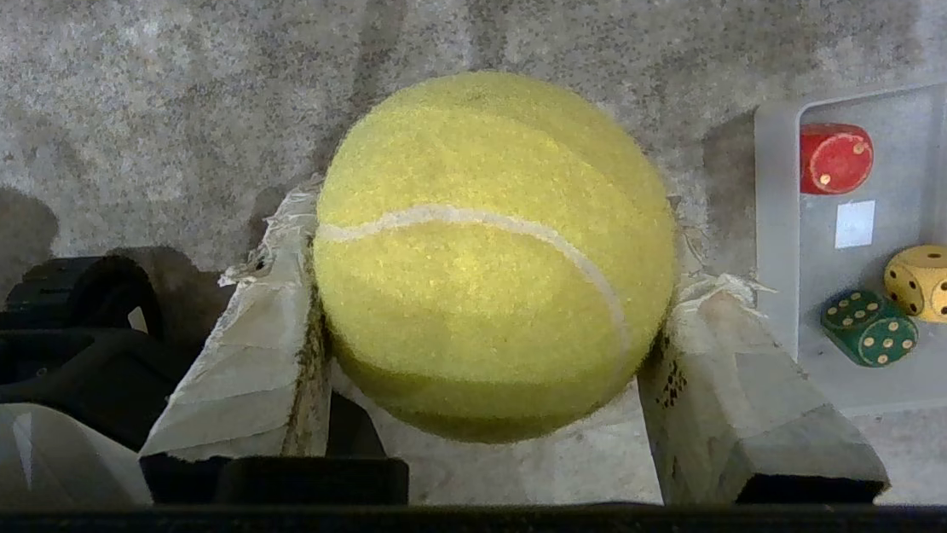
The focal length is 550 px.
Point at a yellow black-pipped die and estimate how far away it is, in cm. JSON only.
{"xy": [932, 282], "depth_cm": 43.9}
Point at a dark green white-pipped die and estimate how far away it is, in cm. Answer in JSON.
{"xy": [869, 327], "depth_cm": 45.1}
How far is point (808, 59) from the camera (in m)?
0.438
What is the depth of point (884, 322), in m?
0.447
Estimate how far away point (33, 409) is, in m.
0.278
